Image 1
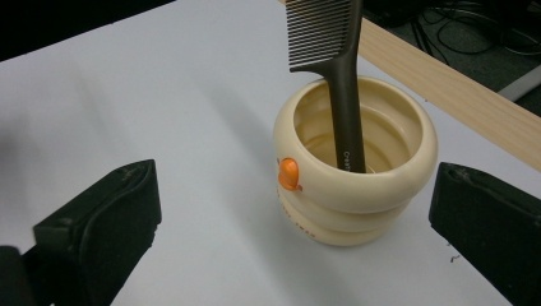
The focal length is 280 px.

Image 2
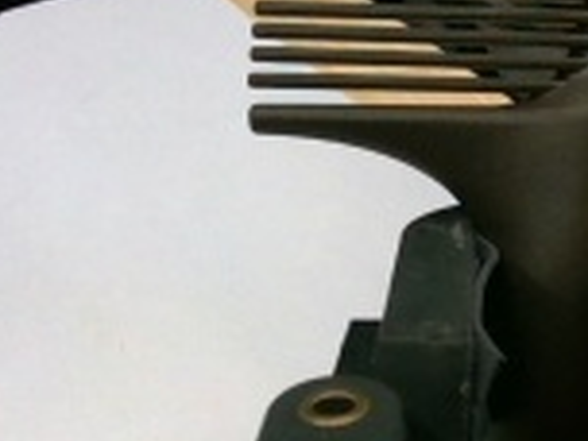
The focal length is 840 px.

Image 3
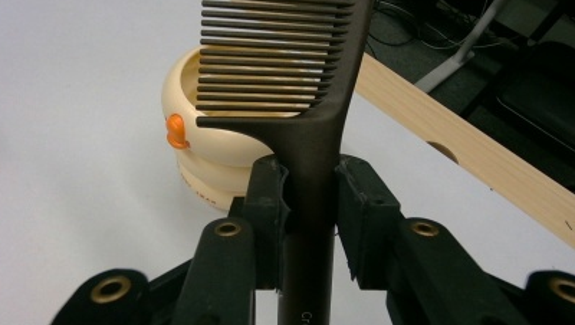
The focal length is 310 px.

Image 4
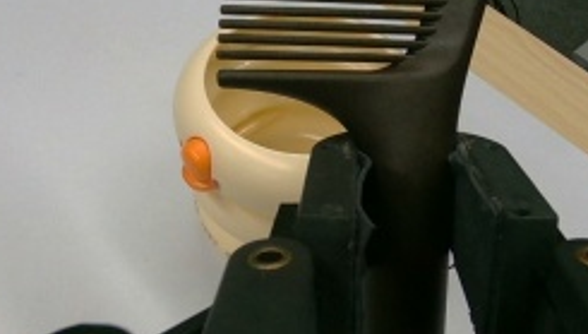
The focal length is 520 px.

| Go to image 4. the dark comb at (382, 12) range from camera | 4in |
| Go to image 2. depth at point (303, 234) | 16in |
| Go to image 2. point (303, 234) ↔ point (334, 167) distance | 2in |
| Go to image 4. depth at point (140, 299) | 10in |
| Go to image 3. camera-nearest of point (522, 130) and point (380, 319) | Point (380, 319) |
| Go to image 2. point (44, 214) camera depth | 17in |
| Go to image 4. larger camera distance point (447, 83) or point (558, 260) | Point (447, 83) |
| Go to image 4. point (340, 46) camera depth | 4in |
